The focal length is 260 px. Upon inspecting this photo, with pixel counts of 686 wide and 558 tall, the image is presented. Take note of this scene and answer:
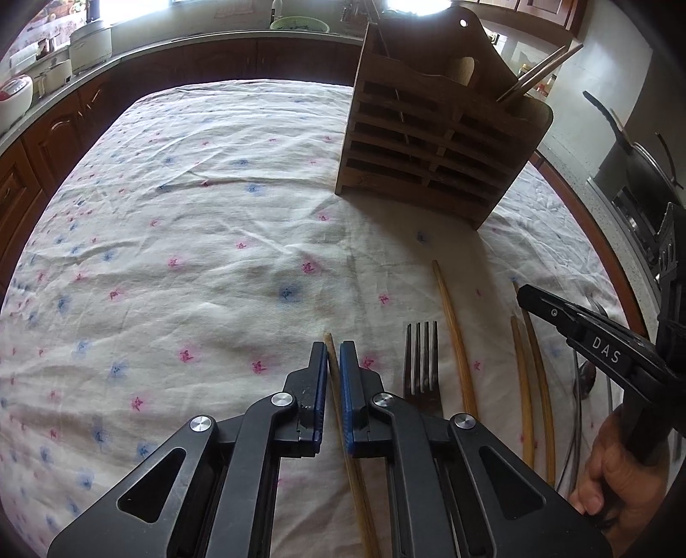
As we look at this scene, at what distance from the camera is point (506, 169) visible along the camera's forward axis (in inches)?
6.38

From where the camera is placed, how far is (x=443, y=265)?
0.183 m

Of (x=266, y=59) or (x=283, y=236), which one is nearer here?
(x=283, y=236)

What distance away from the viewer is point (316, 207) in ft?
0.626

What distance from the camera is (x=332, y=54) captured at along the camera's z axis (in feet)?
2.836

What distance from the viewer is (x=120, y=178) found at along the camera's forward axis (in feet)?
0.593

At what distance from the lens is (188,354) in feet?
0.392

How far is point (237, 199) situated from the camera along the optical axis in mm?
183

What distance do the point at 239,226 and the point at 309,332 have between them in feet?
0.285

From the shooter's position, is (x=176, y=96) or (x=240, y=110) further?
(x=176, y=96)

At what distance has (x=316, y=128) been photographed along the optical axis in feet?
0.866

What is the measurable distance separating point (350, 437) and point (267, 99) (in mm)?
393

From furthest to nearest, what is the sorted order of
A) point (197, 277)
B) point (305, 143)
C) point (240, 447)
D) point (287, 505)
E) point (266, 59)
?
point (266, 59) > point (305, 143) > point (197, 277) > point (287, 505) > point (240, 447)

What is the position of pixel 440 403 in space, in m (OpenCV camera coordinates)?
(0.062, 0.068, 0.128)

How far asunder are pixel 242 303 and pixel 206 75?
1.305 metres

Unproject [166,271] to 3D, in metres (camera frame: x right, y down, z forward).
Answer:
(-0.101, -0.006, 0.141)

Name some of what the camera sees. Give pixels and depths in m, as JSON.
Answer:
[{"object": "wooden slatted holder", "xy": [433, 142], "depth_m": 0.158}, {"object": "fork", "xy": [422, 365], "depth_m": 0.134}, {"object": "loose chopstick", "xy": [455, 335], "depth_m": 0.151}]

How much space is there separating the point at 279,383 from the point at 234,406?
0.025 meters
